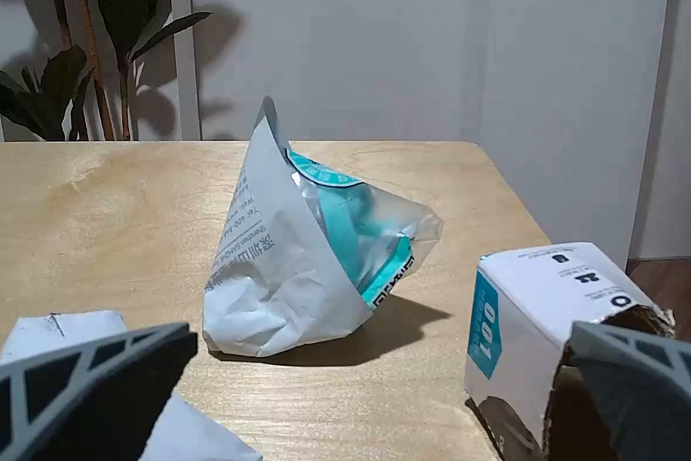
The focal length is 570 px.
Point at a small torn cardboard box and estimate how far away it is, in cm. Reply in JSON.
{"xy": [535, 293], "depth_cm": 16.3}
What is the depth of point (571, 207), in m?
1.633
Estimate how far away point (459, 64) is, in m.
1.667
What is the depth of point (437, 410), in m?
0.204
